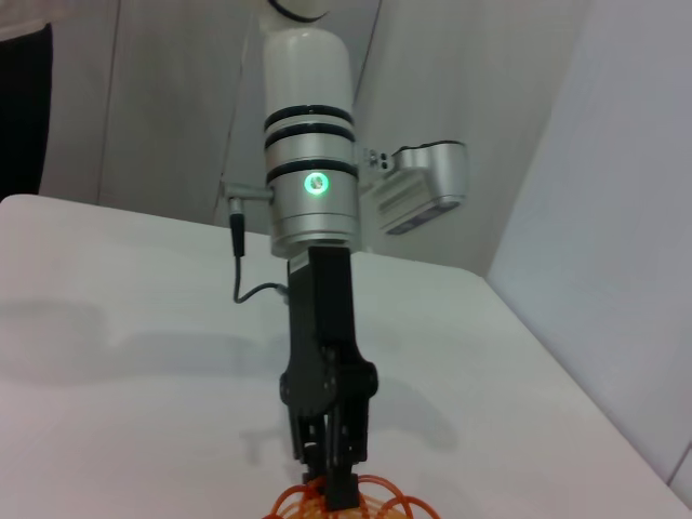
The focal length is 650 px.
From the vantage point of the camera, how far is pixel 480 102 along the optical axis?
3.985 feet

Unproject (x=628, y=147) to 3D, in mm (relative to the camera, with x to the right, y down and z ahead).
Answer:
(295, -122, 709)

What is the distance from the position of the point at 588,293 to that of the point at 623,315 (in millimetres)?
60

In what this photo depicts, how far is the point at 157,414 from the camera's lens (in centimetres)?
47.8

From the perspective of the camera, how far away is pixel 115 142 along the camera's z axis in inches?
63.65

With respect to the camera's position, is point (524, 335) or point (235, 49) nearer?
point (524, 335)

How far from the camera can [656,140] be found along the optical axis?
0.671m

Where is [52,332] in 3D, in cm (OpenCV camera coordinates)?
(-24.2, 5.7, 53.1)

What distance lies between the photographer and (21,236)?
2.160 feet

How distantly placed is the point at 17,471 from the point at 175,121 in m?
1.327

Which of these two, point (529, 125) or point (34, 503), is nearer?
point (34, 503)

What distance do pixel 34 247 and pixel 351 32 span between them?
1037 millimetres

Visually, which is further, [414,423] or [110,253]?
[110,253]

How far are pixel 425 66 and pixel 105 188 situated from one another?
85.8cm

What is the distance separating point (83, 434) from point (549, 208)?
606mm

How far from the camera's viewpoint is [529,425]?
24.45 inches

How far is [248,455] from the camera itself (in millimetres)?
467

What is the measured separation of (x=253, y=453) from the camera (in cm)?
47.1

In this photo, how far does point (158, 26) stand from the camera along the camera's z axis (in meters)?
1.512

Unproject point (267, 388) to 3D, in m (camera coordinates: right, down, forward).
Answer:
(-0.072, 0.106, 0.547)

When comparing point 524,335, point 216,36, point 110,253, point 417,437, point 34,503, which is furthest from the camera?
point 216,36

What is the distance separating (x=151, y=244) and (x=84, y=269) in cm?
10.3

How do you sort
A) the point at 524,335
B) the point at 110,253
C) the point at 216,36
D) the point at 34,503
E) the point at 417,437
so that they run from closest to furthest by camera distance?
1. the point at 34,503
2. the point at 417,437
3. the point at 110,253
4. the point at 524,335
5. the point at 216,36
